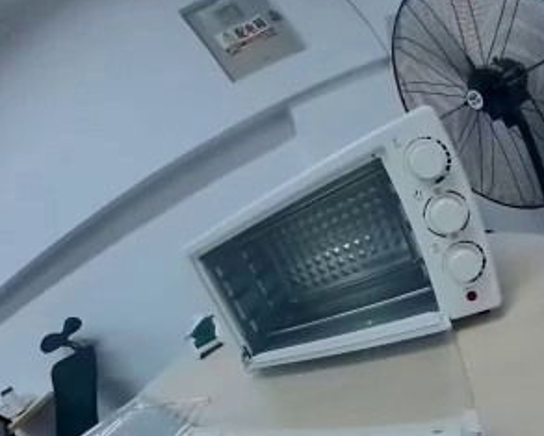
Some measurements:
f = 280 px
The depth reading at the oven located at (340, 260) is 63 cm.
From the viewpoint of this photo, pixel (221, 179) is 148 cm away.
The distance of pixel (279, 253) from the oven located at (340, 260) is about 14 cm.
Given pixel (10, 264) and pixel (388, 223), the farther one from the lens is pixel (10, 264).
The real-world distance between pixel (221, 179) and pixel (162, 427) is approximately 124 cm.
